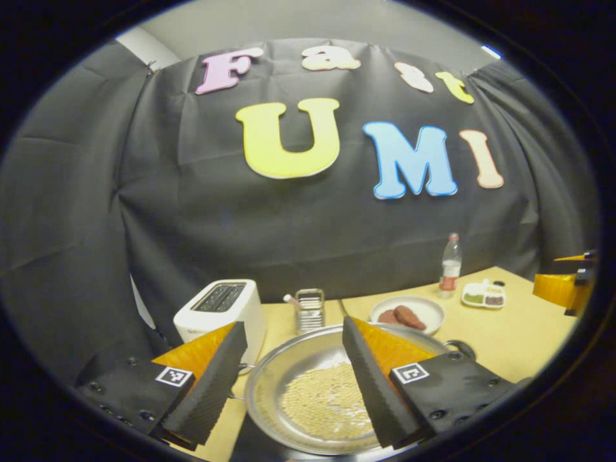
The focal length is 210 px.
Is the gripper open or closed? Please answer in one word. Open
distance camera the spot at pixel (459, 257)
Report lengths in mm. 527
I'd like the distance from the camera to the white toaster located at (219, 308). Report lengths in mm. 345
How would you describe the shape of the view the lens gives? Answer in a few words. Round fisheye view with dark corners
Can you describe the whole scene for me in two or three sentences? A gripper with black and orange fingers reaches over a wide metal pan holding small, pale yellowish pieces. Behind it, a light wooden table holds a white toaster, a metal grater-like container, a white plate with reddish-brown food, a clear bottle and a small divided dish. A black curtain hangs at the back, decorated with large colorful letters.
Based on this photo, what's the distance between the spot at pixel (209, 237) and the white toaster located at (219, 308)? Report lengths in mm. 352
